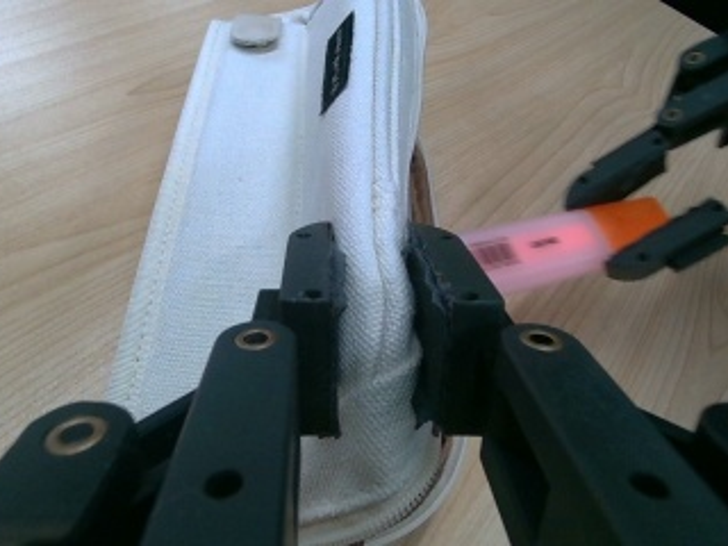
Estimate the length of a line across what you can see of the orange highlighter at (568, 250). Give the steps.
True size ≈ 2.3 cm
Edge pixels: (561, 215), (573, 275)
Apparent size = √((573 - 561)² + (275 - 215)²) = 61 px
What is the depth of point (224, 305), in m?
0.182
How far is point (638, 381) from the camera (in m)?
0.217
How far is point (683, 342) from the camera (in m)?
0.235
